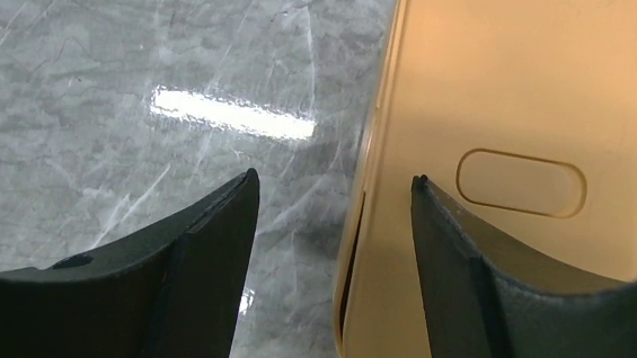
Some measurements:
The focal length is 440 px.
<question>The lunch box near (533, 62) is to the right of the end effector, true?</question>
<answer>Yes</answer>
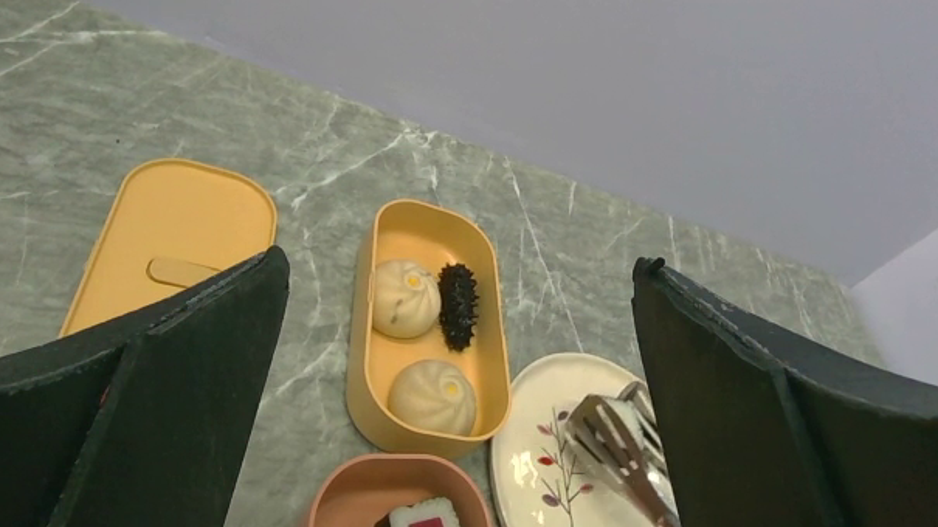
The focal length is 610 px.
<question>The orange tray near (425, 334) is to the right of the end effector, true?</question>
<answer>No</answer>
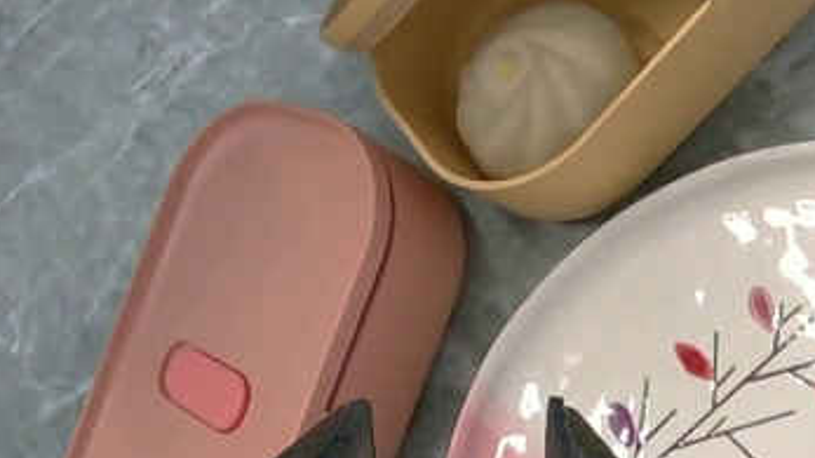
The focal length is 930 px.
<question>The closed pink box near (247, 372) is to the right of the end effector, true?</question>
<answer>No</answer>
